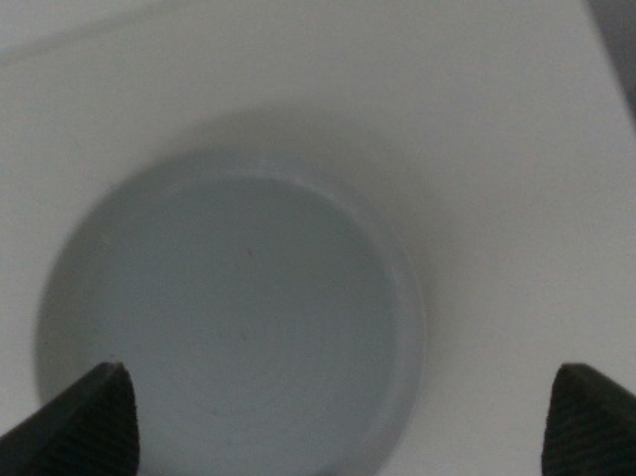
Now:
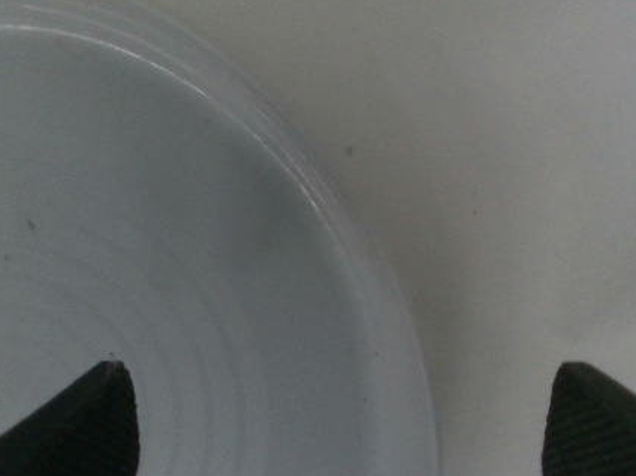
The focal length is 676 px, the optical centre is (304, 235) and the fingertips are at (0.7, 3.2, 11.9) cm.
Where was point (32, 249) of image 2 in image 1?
[248, 264]
